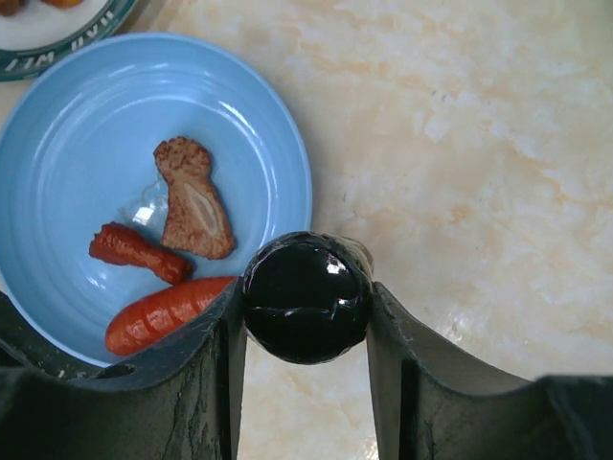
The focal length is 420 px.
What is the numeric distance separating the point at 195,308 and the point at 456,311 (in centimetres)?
15.5

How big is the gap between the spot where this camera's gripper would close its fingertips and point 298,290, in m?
0.023

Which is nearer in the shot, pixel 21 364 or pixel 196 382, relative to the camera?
pixel 196 382

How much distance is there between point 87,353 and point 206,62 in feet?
0.607

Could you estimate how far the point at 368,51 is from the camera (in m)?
0.263

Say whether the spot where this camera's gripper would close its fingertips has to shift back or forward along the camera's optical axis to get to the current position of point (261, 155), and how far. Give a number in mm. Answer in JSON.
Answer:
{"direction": "forward", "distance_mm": 107}

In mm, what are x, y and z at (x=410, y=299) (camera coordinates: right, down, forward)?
(64, 43, 254)

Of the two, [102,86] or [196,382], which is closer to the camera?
[196,382]

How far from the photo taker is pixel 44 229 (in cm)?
26.9

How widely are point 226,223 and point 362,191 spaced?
3.41 inches

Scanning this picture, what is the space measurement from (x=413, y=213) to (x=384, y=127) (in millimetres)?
57

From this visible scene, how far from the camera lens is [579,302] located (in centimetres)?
24.3

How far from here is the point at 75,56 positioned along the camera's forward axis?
25.1 cm

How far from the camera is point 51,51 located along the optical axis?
0.885 ft

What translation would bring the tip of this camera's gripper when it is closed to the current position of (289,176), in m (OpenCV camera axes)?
(-0.011, -0.053, 0.096)

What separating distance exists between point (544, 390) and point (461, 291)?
0.736ft

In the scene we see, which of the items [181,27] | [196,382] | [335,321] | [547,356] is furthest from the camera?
[181,27]

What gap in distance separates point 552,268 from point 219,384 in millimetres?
227

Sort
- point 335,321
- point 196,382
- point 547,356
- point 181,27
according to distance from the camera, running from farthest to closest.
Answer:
1. point 181,27
2. point 547,356
3. point 335,321
4. point 196,382

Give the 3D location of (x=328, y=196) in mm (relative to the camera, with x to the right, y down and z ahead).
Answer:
(14, -21, 261)

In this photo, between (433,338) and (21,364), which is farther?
(21,364)

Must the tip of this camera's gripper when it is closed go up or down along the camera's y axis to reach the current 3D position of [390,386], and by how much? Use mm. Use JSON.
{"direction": "down", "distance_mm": 18}

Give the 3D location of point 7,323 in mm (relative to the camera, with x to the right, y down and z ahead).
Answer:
(-204, 64, 287)

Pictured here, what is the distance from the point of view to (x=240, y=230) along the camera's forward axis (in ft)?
0.853

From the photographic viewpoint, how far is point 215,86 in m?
0.256

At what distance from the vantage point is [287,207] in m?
0.247

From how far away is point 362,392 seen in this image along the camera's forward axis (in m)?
0.254
